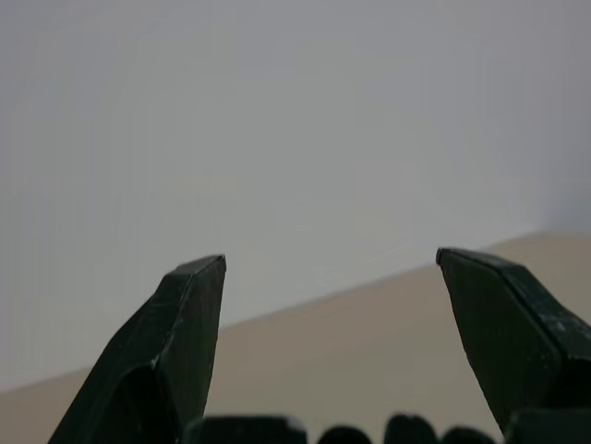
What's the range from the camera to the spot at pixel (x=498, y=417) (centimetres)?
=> 7.6 cm
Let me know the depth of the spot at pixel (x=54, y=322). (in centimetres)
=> 53.6 cm
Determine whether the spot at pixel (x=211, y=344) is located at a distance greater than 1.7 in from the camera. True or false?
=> true
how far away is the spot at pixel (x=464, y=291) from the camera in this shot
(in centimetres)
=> 9.1 cm
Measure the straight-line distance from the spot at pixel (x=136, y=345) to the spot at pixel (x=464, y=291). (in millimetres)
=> 75 mm
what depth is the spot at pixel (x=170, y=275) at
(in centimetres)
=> 7.9 cm
